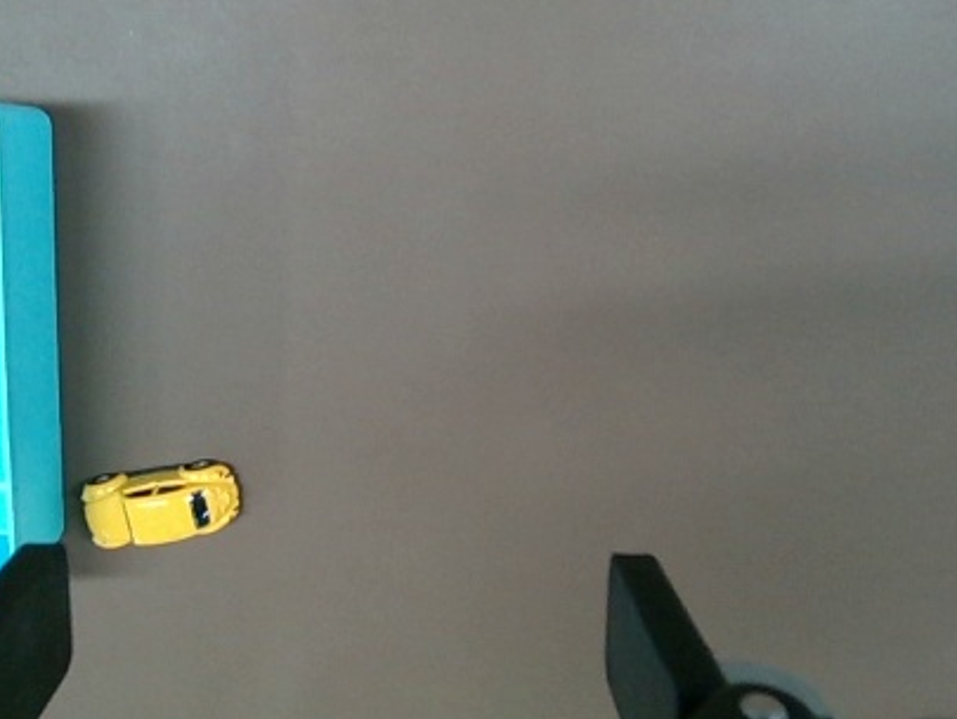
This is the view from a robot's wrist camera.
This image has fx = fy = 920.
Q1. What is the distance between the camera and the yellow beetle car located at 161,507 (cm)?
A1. 60.5 cm

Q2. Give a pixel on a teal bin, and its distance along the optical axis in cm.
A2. 31,322, 56.3 cm

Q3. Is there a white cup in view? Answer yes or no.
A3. no

